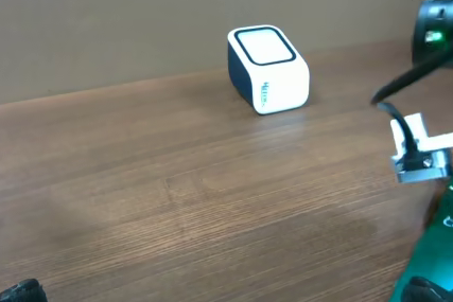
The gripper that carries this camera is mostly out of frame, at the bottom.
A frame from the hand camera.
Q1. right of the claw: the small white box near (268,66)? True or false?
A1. true

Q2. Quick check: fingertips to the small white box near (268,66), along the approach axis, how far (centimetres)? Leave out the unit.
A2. 41.2

